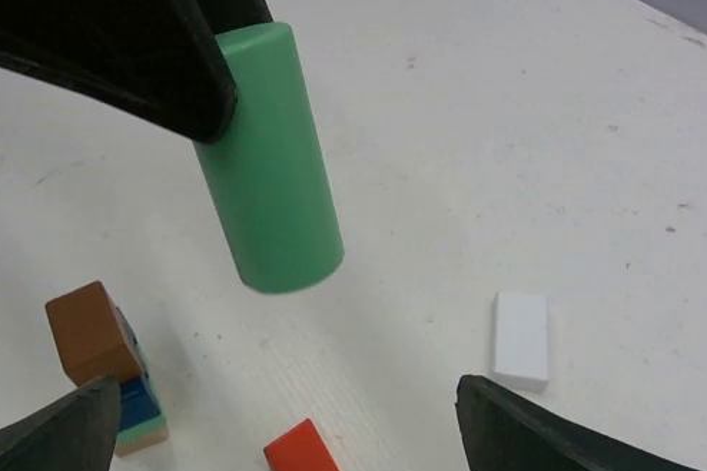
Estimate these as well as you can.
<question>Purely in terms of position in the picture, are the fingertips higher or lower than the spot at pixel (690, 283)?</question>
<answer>lower</answer>
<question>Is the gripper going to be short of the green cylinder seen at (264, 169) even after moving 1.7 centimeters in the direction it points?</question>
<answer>yes</answer>
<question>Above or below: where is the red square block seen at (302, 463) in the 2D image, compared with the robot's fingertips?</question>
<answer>below</answer>
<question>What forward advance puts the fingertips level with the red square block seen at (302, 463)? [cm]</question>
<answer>4.3 centimeters</answer>
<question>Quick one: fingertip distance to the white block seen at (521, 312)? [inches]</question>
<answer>9.4 inches</answer>
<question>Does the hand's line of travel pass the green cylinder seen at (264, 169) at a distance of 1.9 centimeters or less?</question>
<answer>no</answer>
